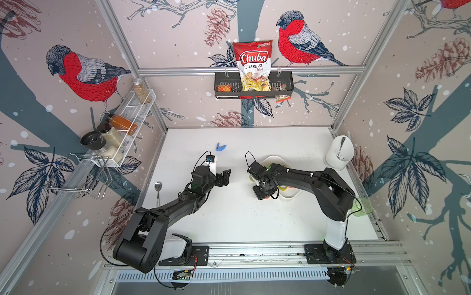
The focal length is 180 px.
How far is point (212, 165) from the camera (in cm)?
79.7
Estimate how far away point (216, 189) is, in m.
0.93
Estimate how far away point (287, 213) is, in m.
0.86
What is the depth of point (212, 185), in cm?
76.5
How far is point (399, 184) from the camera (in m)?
0.77
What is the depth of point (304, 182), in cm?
54.6
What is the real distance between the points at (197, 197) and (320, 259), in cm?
56.2
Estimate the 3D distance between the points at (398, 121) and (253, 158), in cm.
64.7
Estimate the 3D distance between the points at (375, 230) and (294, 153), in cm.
52.6
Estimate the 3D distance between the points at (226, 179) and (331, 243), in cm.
46.3
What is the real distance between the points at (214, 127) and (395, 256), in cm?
114.9
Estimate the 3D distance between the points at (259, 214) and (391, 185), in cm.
62.0
